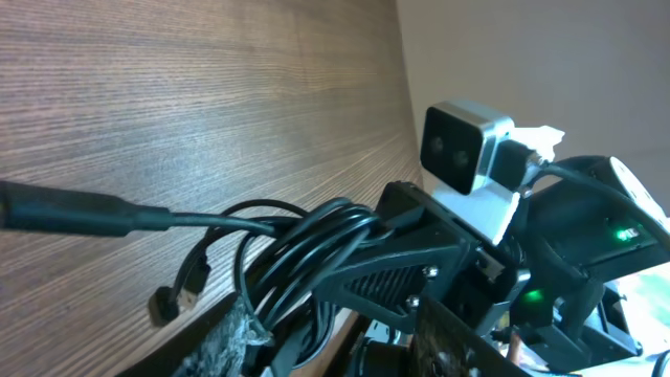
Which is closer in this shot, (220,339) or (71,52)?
(220,339)

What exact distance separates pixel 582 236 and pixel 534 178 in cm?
5.6

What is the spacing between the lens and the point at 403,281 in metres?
0.162

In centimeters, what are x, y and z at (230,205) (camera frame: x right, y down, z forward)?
(-9.7, 1.5, 31.4)

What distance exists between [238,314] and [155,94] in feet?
0.737

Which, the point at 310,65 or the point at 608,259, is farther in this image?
the point at 310,65

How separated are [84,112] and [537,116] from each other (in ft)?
2.636

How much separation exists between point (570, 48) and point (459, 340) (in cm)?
81.8

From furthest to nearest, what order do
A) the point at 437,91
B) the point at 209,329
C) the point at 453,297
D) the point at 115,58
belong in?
the point at 437,91, the point at 115,58, the point at 453,297, the point at 209,329

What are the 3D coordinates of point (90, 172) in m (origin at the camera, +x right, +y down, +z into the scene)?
(-0.156, -0.011, 0.214)

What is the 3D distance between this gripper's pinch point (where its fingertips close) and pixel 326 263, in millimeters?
34

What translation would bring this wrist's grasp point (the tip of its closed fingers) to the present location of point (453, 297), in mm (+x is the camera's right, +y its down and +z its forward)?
(64, 24, 86)

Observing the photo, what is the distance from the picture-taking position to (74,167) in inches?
8.12

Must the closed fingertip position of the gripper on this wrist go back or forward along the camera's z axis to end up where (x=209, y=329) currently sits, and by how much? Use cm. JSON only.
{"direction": "back", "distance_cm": 2.0}

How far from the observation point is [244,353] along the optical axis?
3.79 inches

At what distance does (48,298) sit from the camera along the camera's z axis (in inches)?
7.53

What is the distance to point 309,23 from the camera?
451 mm

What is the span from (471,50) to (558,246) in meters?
0.674

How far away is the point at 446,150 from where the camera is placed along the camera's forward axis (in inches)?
7.25

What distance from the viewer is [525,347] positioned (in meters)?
0.229

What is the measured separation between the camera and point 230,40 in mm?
325

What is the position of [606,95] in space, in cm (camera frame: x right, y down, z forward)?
(54.5, -18.9, 67.5)

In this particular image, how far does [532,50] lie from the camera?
0.709 meters

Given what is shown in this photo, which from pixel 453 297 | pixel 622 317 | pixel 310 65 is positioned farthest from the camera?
pixel 310 65

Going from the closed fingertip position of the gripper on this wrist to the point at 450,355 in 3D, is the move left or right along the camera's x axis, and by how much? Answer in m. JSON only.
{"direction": "right", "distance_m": 0.027}

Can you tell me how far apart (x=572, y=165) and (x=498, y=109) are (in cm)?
62.7

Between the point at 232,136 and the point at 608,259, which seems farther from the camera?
the point at 232,136
